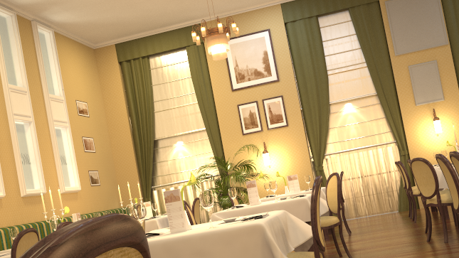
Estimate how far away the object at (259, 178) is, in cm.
711.9
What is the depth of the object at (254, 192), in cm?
702.9
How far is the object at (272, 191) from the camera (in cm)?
677.0
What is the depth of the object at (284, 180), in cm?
975.7
